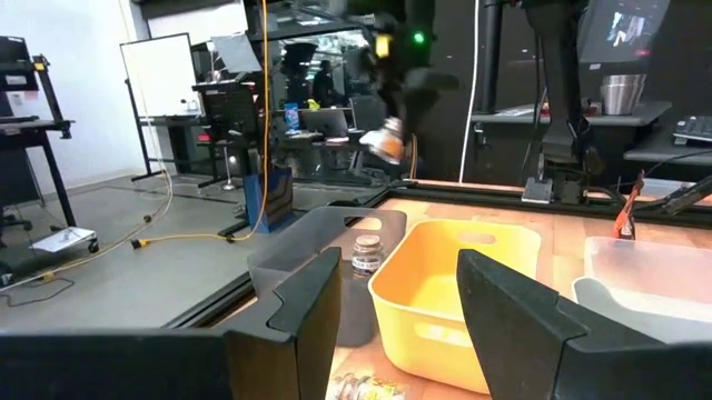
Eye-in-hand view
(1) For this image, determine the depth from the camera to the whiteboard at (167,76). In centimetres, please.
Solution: ~368.8 cm.
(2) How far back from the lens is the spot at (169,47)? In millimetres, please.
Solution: ~3563 mm.
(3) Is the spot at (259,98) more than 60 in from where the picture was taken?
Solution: Yes.
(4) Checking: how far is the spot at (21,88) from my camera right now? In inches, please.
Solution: ~99.9 in.
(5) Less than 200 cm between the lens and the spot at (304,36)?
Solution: No.
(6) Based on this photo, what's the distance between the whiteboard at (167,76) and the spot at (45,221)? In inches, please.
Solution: ~70.3 in.
